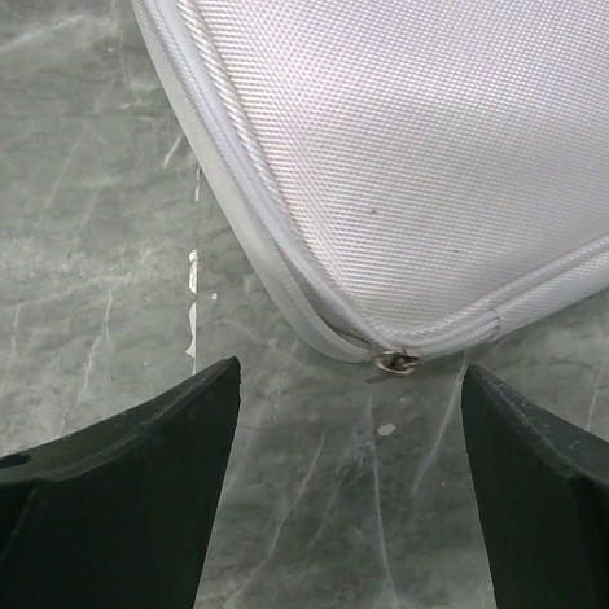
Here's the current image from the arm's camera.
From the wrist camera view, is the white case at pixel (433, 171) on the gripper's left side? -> no
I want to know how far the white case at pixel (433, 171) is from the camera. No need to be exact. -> 14cm
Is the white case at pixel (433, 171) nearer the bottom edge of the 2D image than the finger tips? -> no
